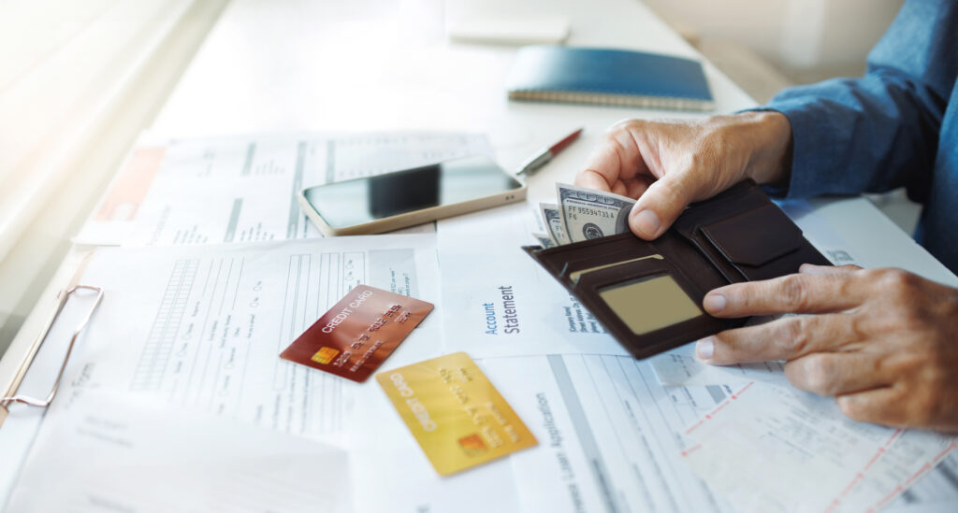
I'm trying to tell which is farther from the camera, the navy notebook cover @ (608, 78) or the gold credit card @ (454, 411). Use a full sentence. Between the navy notebook cover @ (608, 78) and the gold credit card @ (454, 411), the greater distance from the camera belongs to the navy notebook cover.
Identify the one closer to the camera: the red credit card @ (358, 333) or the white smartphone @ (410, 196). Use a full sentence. Comparing the red credit card @ (358, 333) with the white smartphone @ (410, 196), the nearer to the camera is the red credit card.
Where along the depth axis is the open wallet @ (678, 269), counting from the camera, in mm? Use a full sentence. The distance between the lens and the open wallet @ (678, 269) is 497 mm.
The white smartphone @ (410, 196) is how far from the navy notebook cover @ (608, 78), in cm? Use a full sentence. The navy notebook cover @ (608, 78) and the white smartphone @ (410, 196) sit about 28.7 cm from each other.
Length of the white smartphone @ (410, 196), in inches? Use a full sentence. The length of the white smartphone @ (410, 196) is about 6.3 in.
